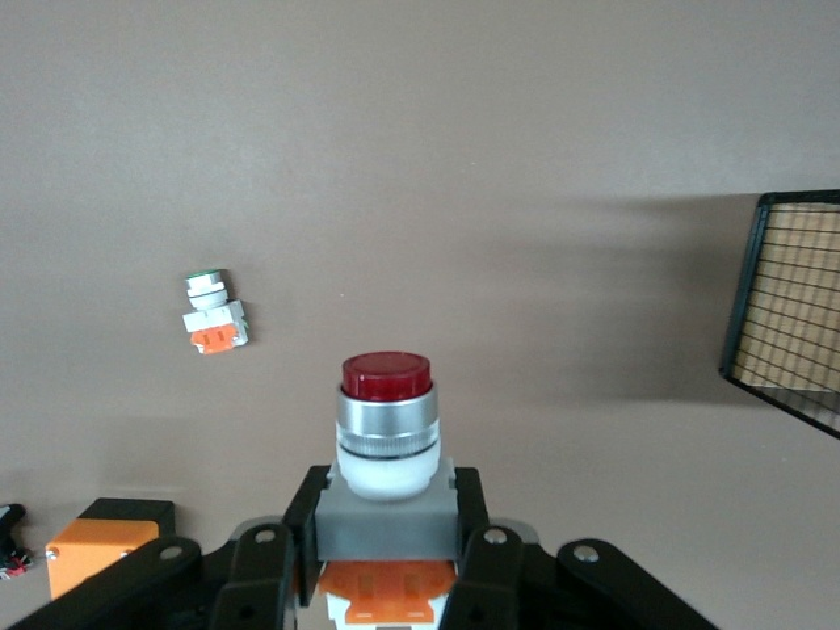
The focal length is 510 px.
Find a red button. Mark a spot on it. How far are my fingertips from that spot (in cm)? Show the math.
Where the fingertips would meet: at (392, 512), depth ≈ 16.4 cm
Red button: at (377, 377), depth ≈ 12.6 cm
Forward = object depth − fingertip depth = 12.6 − 16.4 = -3.8 cm
Right of the fingertips ≈ -0.1 cm
Down from the fingertips ≈ -4.8 cm
Distance = √(forward² + right² + down²) = √((-3.8)² + (-0.1)² + (-4.8)²) = 6.1 cm
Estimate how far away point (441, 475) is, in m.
0.142
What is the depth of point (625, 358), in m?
0.437
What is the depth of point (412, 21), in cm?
37.4
